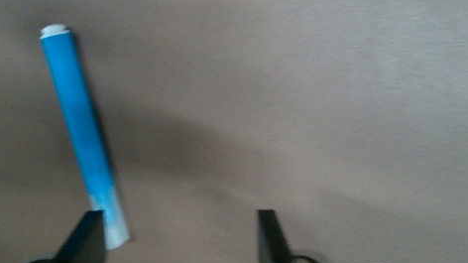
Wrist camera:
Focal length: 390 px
Estimate the actual length of the blue marker. No need to be exact.
Around 13 centimetres.
Estimate depth: the blue marker. No need to be exact.
Around 20 centimetres.
